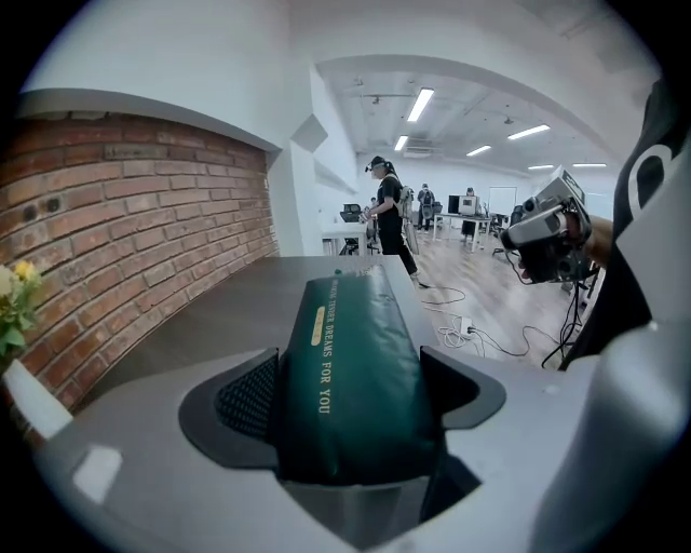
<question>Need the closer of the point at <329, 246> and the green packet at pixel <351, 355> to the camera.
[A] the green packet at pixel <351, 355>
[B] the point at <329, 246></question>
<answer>[A]</answer>
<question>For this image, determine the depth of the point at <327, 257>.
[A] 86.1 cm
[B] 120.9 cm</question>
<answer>[A]</answer>
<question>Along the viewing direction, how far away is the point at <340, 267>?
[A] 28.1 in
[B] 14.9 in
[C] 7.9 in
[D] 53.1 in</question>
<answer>[A]</answer>
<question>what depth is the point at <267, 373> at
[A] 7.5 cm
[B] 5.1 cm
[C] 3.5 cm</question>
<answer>[A]</answer>
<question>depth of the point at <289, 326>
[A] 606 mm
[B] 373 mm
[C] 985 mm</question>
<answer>[B]</answer>
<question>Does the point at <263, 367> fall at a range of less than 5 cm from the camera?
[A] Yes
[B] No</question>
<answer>[B]</answer>
